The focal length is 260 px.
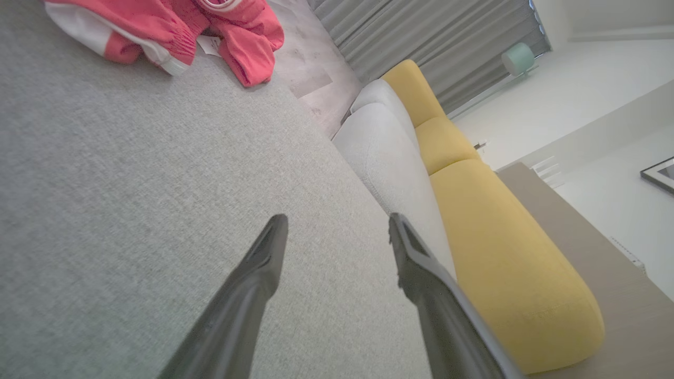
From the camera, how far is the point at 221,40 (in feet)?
0.896

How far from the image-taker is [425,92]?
8.554 feet

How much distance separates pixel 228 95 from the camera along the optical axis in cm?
24.7

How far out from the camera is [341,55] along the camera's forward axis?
10.482 feet

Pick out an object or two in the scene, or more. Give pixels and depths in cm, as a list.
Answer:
- yellow sofa (500,237): 95.5 cm
- garment (158,26): 15.8 cm

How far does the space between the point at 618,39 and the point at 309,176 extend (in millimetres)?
3515

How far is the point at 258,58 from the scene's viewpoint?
288 millimetres

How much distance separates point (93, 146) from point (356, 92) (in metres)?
2.956

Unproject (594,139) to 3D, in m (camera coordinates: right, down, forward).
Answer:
(1.693, -0.407, 1.621)

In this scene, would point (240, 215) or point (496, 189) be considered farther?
point (496, 189)

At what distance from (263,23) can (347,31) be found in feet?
11.581

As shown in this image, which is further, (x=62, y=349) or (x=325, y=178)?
(x=325, y=178)

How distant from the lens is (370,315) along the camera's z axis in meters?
0.256

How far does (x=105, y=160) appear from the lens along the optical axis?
0.445 feet

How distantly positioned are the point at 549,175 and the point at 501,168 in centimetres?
30.1

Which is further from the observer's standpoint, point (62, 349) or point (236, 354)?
point (62, 349)

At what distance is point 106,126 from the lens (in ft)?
0.471

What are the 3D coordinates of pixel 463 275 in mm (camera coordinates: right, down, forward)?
(454, 267, 917)
